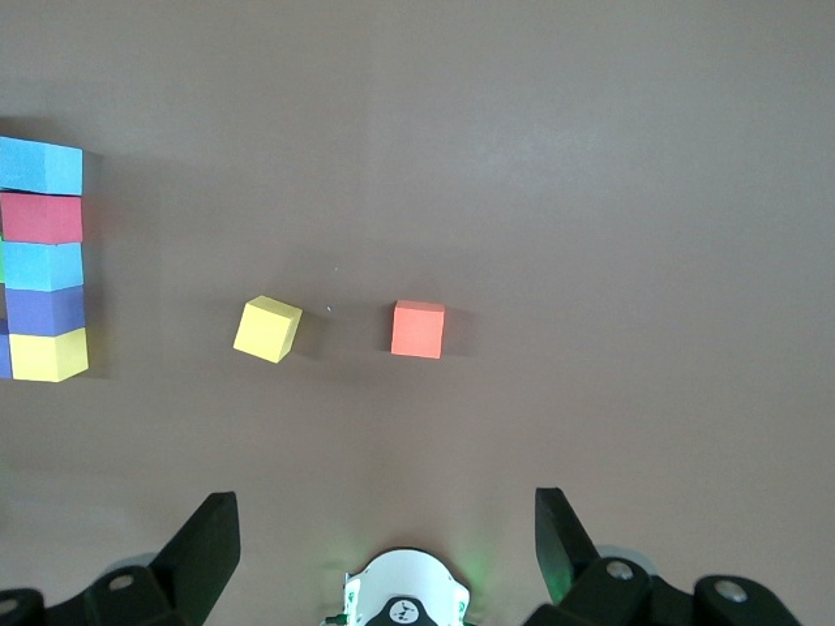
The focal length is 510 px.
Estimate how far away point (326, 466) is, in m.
0.735
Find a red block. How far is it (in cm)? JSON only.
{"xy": [35, 218], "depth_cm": 61.5}
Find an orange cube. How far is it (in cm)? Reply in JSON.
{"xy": [419, 320], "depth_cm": 62.6}
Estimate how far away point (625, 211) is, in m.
0.646
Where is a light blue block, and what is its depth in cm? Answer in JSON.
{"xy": [33, 166], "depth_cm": 60.1}
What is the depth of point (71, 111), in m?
0.646
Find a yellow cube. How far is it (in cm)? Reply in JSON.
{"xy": [268, 326], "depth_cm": 63.2}
